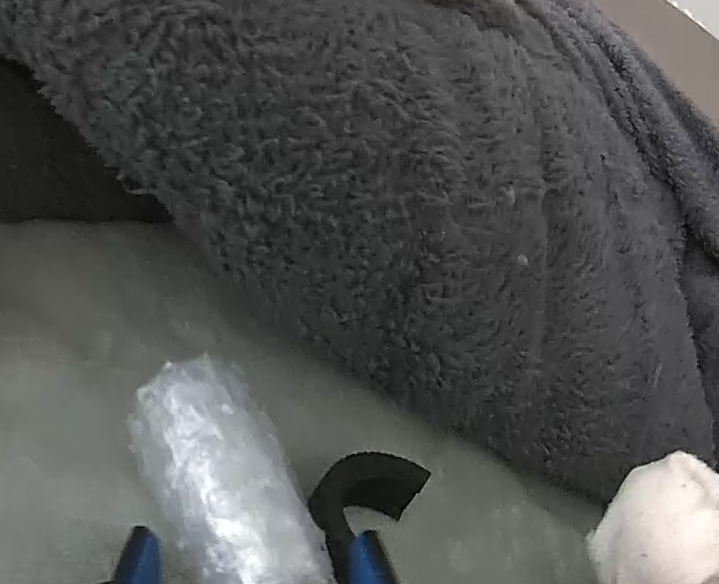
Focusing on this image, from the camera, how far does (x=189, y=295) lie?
0.181 metres

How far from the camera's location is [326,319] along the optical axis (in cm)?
16.5

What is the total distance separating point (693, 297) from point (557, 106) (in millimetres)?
182

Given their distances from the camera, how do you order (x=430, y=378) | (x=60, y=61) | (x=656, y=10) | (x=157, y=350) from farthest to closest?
(x=656, y=10)
(x=430, y=378)
(x=157, y=350)
(x=60, y=61)

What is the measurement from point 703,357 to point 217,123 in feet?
0.963

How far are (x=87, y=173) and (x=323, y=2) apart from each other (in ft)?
0.300

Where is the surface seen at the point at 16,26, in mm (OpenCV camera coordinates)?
(-68, -61, 94)

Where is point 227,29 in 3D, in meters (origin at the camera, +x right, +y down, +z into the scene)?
(-0.025, -0.057, 0.109)

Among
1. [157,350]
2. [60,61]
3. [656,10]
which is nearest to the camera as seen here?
[60,61]

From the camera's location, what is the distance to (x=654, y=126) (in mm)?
310

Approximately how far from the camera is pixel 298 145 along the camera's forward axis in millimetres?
125

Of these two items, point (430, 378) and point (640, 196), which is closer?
point (430, 378)

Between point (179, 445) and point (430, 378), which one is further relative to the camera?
point (430, 378)

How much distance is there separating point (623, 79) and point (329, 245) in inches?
11.32

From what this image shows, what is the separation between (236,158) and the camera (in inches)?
4.78

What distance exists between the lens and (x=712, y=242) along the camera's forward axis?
29.7 cm

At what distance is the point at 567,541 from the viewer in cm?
20.2

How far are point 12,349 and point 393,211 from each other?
106mm

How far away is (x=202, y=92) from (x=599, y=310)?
0.149 meters

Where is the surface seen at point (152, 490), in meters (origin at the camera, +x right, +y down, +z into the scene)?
(-0.048, 0.046, 0.118)

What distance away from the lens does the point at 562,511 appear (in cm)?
21.5

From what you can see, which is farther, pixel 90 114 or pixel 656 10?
pixel 656 10

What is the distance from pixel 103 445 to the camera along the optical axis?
0.399 feet
